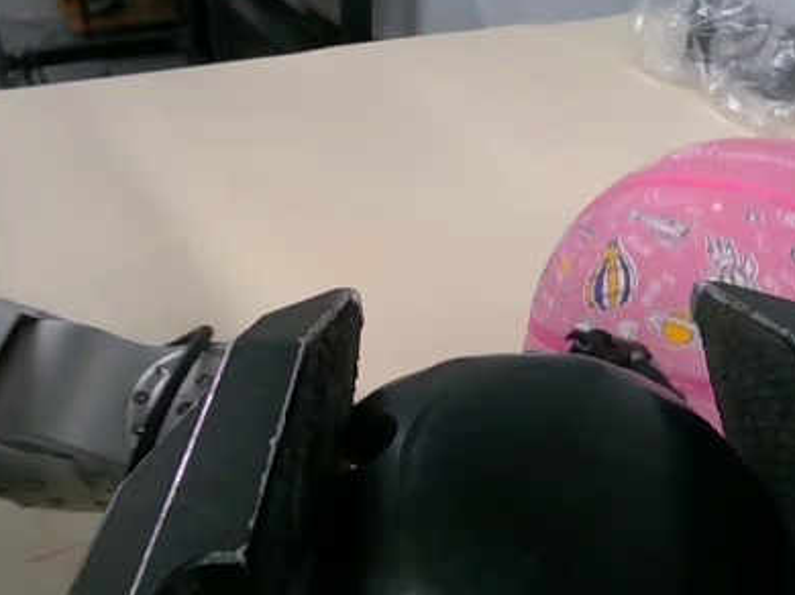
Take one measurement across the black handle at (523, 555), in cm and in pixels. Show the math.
True span ≈ 4.1 cm
Endpoints: (337, 555), (785, 555)
Apparent span = 785 − 337 = 448 px
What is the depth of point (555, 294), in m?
0.285
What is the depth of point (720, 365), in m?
0.093
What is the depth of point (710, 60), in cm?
73.2
